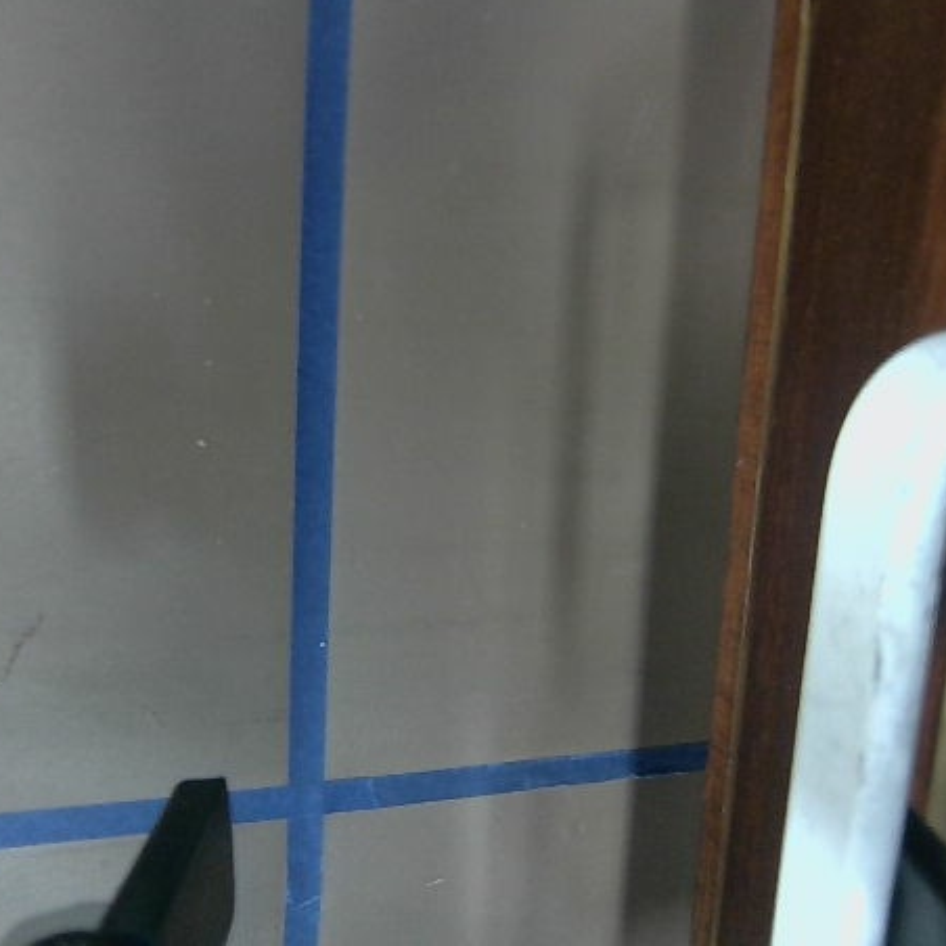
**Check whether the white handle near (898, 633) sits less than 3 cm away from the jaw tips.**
no

